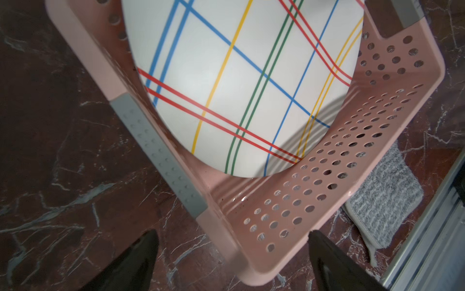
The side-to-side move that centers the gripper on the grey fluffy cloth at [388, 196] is 9.0 inches right.
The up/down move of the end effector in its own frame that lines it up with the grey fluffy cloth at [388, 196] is 3.2 inches down.
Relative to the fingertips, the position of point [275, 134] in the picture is higher.
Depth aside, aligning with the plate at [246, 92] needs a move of 0.5 inches right and 2.3 inches up.
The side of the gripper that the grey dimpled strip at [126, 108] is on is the left.
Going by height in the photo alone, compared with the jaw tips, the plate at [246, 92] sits higher.
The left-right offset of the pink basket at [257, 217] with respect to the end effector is 1.0 inches right.
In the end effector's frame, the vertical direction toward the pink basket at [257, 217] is down.
